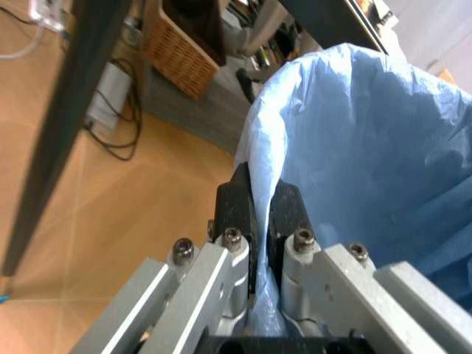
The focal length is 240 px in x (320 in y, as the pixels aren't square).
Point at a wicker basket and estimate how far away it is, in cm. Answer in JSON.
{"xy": [172, 51], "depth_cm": 96.5}
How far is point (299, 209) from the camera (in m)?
0.103
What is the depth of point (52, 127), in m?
0.315
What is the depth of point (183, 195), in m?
0.997
